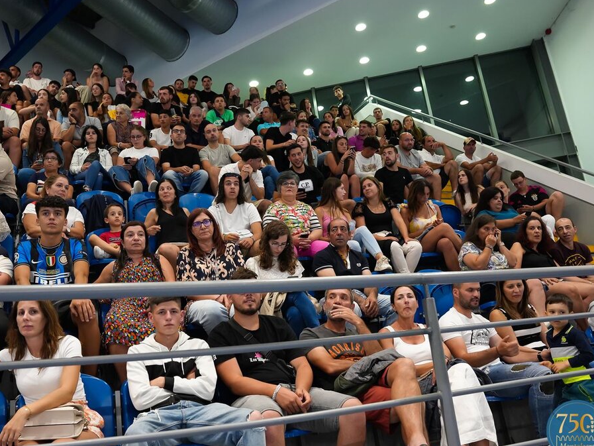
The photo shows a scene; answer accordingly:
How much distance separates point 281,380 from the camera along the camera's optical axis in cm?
246

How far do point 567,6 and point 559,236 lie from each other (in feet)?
18.4

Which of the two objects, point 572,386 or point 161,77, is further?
point 161,77

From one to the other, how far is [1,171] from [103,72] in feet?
18.9

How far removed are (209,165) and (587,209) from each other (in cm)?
391

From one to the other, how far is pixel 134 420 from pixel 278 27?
734cm

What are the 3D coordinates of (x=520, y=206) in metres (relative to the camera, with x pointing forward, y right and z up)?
(5.99, 2.36, 0.17)

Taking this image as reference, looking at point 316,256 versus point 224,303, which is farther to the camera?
point 316,256

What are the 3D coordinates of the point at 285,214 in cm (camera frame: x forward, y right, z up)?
(430, -9, 7)

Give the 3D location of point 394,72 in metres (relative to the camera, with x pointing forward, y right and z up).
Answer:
(10.33, 1.78, 2.75)

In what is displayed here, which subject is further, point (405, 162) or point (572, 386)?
point (405, 162)

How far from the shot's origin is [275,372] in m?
2.47

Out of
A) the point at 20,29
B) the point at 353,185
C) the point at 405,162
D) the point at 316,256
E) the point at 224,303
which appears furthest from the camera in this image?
the point at 20,29

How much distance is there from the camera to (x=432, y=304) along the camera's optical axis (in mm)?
1418

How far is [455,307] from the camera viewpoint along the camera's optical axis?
10.2ft

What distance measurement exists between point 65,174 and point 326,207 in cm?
241

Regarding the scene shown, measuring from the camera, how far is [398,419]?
232cm

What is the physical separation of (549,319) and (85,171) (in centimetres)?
440

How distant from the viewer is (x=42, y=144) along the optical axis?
510cm

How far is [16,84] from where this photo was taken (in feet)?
23.1

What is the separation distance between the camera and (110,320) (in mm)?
2789

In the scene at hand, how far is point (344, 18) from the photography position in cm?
847

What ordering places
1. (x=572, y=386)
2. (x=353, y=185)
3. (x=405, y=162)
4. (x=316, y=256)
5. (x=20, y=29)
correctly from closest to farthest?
(x=572, y=386)
(x=316, y=256)
(x=353, y=185)
(x=405, y=162)
(x=20, y=29)
